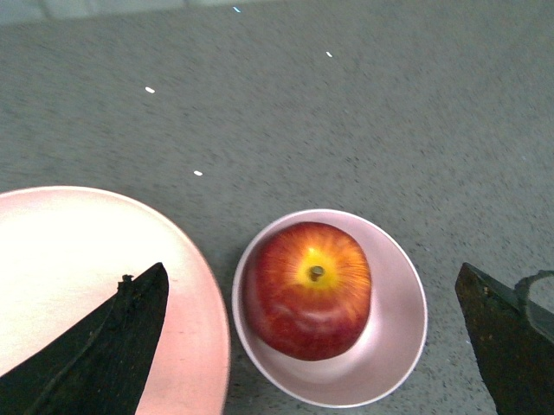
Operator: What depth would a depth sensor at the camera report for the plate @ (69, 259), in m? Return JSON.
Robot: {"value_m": 0.237}
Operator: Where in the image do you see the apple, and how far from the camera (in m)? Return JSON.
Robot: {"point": [307, 290], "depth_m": 0.182}
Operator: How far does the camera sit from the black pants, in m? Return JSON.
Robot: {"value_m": null}
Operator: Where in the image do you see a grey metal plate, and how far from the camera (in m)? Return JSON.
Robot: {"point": null, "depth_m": null}
